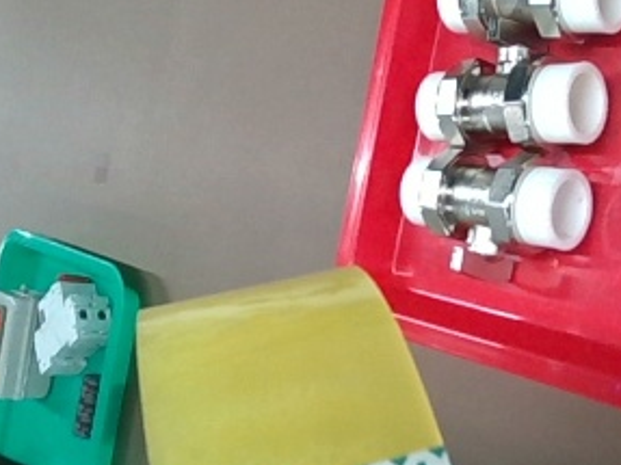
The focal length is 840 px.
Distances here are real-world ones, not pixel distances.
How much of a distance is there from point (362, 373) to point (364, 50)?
43.7 cm

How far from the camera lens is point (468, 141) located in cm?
44.9

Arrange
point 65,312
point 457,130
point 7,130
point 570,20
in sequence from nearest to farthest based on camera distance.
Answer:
point 570,20 < point 457,130 < point 65,312 < point 7,130

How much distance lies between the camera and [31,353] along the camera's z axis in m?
0.804

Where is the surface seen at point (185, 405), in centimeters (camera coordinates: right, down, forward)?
(-2.3, 3.2, 15.9)

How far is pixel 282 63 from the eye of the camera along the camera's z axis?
0.633 meters

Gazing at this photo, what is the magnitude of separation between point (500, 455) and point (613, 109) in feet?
0.646

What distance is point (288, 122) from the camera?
619 millimetres

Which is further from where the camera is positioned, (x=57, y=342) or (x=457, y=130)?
(x=57, y=342)

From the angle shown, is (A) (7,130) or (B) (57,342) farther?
(A) (7,130)

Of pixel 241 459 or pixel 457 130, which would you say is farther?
pixel 457 130

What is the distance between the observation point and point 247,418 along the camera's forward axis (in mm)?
156

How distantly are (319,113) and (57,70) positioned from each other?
428mm

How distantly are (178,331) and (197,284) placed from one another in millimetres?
516

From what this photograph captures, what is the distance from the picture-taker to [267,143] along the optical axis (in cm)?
63.5

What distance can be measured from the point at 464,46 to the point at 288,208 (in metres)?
0.182

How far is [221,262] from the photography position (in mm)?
661

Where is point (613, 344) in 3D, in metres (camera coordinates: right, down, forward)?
(0.151, 0.056, 0.405)

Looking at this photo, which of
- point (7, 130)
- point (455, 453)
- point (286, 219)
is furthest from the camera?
point (7, 130)

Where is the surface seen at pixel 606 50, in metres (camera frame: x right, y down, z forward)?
(0.156, -0.096, 0.426)

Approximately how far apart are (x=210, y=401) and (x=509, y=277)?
0.320m

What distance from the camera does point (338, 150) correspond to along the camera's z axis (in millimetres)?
577

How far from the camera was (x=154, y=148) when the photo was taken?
75.3 centimetres
